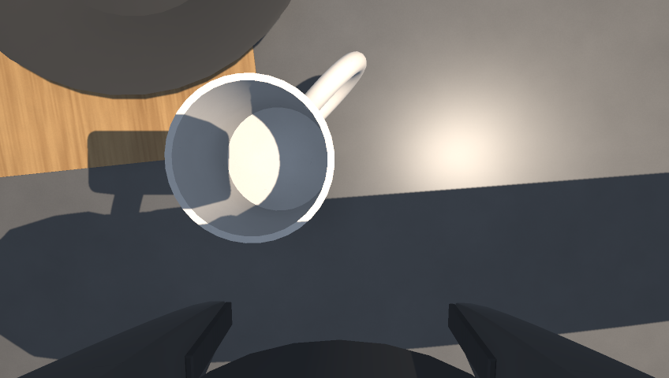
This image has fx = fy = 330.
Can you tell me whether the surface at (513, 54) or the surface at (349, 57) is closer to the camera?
Between the surface at (513, 54) and the surface at (349, 57), the one closer to the camera is the surface at (349, 57).
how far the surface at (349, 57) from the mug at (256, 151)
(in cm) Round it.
The estimated distance from the mug at (256, 151) to the surface at (349, 57) is 9 cm.
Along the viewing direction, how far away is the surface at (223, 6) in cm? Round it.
The surface at (223, 6) lies at roughly 20 cm from the camera.
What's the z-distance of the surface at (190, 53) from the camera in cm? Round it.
The surface at (190, 53) has a depth from the camera of 20 cm.
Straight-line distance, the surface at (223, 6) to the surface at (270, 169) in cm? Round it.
The 3D distance between the surface at (223, 6) and the surface at (270, 169) comes to 10 cm.
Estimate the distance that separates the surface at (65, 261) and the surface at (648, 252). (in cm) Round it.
From the surface at (65, 261) to the surface at (648, 252) it is 39 cm.
